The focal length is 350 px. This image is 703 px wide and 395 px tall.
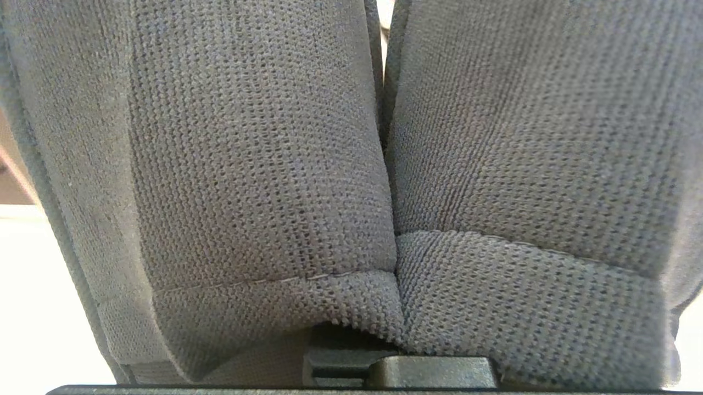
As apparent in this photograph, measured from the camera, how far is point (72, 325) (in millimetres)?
730

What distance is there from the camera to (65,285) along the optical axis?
792mm

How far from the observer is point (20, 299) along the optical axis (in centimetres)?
76.0

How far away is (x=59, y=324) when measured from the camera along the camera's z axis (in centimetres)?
73.0

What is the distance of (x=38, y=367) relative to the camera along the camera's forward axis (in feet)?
2.188

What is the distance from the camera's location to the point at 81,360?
683mm

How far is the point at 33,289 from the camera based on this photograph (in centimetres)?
78.1
